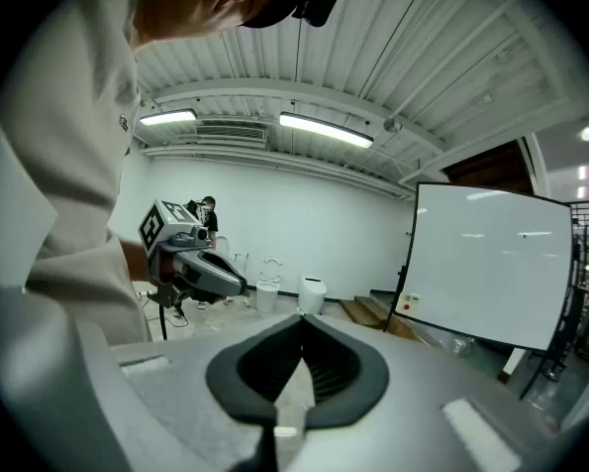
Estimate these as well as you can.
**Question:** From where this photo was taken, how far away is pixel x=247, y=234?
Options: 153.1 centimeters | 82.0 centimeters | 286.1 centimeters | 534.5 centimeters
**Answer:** 286.1 centimeters

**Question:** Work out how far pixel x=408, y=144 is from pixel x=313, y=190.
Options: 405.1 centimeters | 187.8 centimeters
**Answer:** 187.8 centimeters

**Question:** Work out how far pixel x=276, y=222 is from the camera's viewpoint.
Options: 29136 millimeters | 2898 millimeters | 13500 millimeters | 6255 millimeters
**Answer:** 2898 millimeters

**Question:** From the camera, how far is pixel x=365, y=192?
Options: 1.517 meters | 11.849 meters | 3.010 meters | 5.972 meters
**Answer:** 3.010 meters

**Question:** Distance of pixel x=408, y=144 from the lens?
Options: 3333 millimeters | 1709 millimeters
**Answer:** 1709 millimeters

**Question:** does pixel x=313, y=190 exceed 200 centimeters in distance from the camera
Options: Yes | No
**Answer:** Yes

